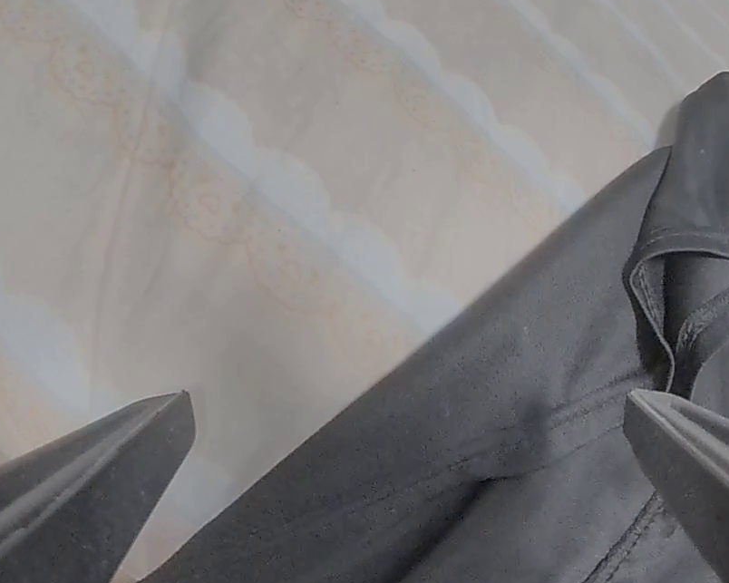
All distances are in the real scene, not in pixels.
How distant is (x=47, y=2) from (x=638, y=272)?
225 mm

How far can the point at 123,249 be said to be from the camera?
0.112m

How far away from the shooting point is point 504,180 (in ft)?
0.529

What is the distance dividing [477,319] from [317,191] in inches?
2.34

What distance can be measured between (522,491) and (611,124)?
0.165 metres

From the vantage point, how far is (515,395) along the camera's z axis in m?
0.136

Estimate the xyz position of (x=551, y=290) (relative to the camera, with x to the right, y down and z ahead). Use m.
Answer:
(0.061, 0.001, 0.148)

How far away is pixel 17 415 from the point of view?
10.6 centimetres

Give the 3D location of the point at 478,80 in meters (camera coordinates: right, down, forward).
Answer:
(0.044, -0.081, 0.166)

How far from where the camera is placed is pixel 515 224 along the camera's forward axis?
0.523 feet

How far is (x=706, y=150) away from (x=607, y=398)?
13.8 centimetres

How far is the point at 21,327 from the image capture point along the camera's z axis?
10.4 centimetres

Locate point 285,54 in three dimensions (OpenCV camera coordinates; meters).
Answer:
(-0.027, -0.074, 0.136)

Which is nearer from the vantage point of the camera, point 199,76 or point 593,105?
point 199,76

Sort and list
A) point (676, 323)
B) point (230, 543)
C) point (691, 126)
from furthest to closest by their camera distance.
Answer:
1. point (691, 126)
2. point (676, 323)
3. point (230, 543)

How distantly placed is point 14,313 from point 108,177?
42 millimetres

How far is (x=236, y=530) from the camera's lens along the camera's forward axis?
0.361 ft

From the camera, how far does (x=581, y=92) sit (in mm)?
191

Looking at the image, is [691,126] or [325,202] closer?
[325,202]

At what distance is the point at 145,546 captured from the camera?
11.1cm

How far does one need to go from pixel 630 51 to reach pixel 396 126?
177mm

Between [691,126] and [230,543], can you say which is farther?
[691,126]

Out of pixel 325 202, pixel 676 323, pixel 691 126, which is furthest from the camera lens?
pixel 691 126
